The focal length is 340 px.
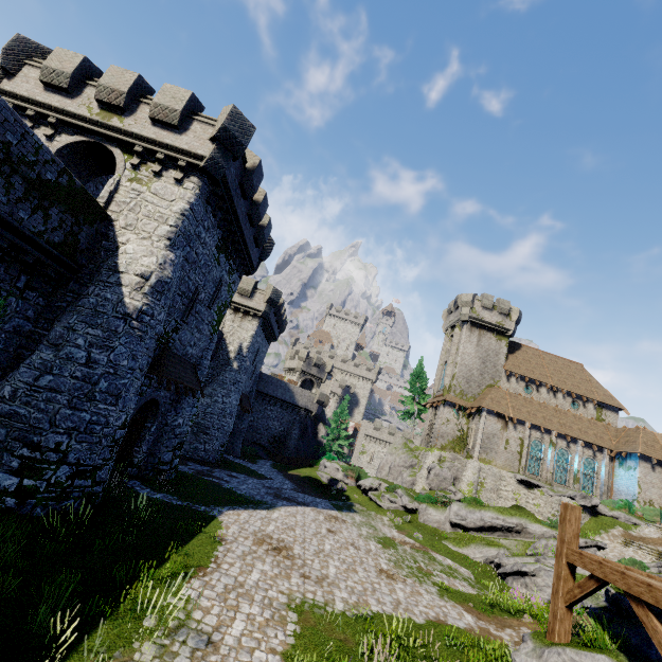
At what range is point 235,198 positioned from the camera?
17.3m

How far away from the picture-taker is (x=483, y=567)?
2191cm

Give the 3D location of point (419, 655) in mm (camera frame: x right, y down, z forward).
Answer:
(2445, 8890, 9347)

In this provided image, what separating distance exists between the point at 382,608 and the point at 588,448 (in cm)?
3714

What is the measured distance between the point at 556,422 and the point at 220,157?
41.9 m

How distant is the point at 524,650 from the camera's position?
8280 millimetres

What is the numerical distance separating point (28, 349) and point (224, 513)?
10.7 m

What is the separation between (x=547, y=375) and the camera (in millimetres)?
42570

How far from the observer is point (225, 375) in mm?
31883

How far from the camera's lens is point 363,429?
6723 centimetres

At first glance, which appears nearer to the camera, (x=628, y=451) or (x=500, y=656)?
(x=500, y=656)

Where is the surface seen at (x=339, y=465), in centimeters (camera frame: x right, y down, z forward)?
(94, 1458, 3686)

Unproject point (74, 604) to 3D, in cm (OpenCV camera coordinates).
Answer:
(-521, 556, 698)

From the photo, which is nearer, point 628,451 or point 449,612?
point 449,612

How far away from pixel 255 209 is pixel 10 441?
48.7 feet

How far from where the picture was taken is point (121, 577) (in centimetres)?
836

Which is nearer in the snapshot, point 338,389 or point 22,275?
point 22,275

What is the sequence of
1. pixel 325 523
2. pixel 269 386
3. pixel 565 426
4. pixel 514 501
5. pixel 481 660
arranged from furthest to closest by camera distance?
pixel 269 386 → pixel 565 426 → pixel 514 501 → pixel 325 523 → pixel 481 660

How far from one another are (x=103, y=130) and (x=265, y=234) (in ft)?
32.1

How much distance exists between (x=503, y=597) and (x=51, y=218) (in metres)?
24.3

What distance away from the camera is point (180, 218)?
14.3 meters

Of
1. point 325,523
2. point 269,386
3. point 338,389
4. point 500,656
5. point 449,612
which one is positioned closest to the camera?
point 500,656

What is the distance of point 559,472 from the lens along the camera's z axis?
1428 inches
